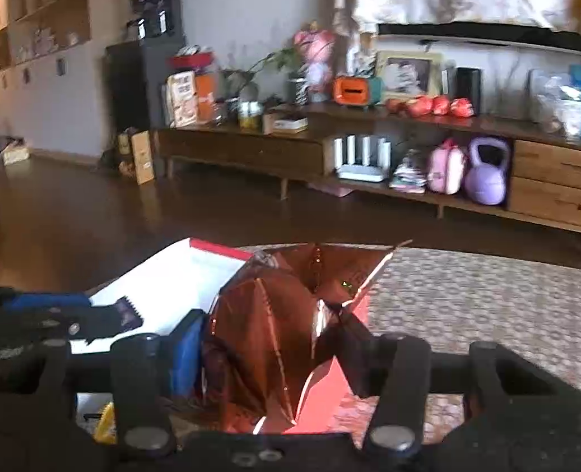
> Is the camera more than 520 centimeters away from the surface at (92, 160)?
No
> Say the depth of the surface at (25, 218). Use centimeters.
216.4 centimeters
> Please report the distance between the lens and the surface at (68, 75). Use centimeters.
276.0 centimeters
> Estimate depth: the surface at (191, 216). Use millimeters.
2020 millimeters
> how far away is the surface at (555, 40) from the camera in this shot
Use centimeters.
130.3 centimeters
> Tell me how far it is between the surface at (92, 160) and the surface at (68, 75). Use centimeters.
71.6 centimeters
